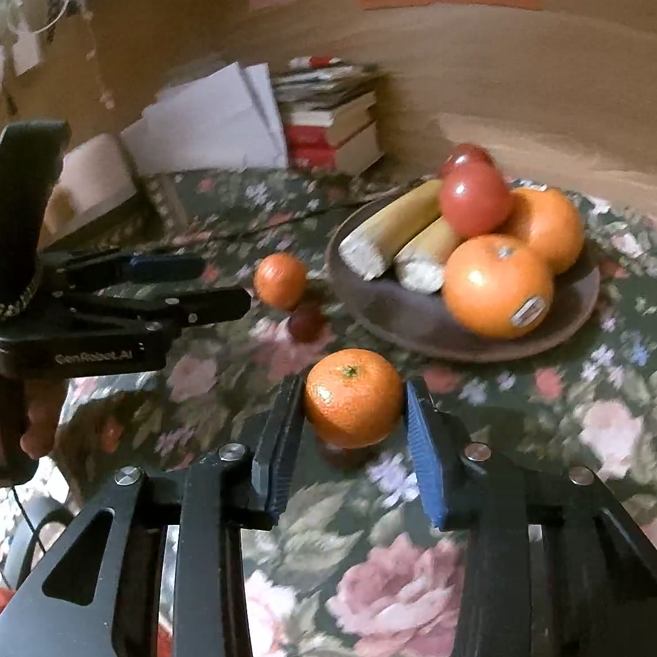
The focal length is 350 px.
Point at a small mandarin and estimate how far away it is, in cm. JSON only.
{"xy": [354, 397], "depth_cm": 10.3}
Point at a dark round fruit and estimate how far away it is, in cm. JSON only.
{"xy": [306, 323], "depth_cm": 21.7}
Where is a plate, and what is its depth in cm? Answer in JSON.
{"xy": [401, 317], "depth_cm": 20.9}
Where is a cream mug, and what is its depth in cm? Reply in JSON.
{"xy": [89, 187], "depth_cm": 29.8}
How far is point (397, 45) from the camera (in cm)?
32.1
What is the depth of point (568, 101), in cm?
26.2
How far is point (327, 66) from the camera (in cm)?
35.5
